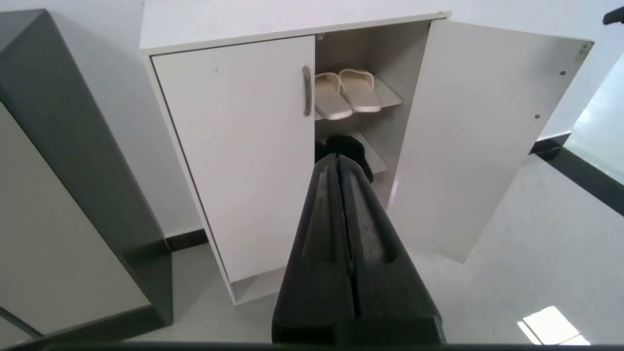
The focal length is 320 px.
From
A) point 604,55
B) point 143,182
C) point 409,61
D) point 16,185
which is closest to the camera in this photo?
point 16,185

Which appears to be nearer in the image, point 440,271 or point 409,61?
point 409,61

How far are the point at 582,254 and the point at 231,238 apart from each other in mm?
1237

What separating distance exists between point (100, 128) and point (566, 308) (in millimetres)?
1434

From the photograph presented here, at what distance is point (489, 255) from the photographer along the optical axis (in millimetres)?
1123

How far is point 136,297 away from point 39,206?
35.4cm

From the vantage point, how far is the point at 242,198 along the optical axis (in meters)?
0.68

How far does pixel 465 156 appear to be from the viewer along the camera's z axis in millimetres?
700

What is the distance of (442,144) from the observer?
2.345ft

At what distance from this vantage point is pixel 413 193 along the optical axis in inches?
33.52

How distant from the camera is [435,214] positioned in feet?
2.79

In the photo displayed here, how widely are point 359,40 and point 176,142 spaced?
517 mm

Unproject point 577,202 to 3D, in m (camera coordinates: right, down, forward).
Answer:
(1.089, 0.092, 1.289)

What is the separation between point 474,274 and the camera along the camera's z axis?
1078 millimetres

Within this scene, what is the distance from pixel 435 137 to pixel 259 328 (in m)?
0.73

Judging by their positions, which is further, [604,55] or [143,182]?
[604,55]

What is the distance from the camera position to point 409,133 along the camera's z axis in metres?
0.75

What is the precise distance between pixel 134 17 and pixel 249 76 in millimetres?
327

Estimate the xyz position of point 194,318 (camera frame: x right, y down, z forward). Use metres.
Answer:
(-0.358, 0.424, 0.969)

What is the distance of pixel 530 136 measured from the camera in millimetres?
598

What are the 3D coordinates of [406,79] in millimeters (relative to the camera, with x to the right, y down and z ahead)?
(207, -219, 695)

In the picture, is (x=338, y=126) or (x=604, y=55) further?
(x=604, y=55)

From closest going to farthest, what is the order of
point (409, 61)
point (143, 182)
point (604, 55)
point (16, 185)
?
point (16, 185)
point (409, 61)
point (143, 182)
point (604, 55)
